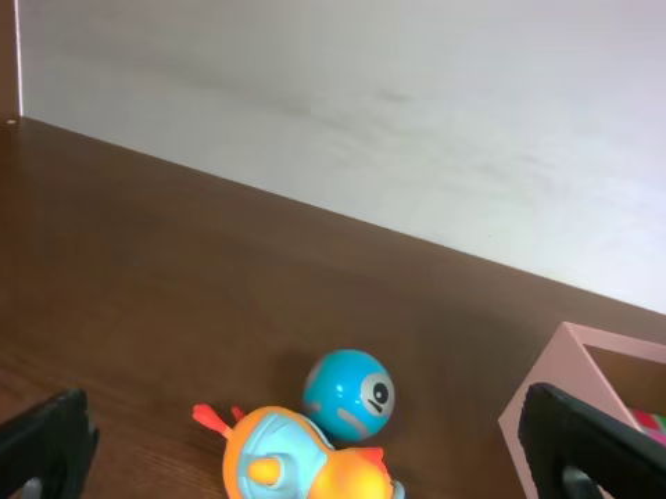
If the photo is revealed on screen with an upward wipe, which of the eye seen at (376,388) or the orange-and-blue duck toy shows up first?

the orange-and-blue duck toy

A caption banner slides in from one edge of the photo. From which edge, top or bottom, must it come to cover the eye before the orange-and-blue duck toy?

top

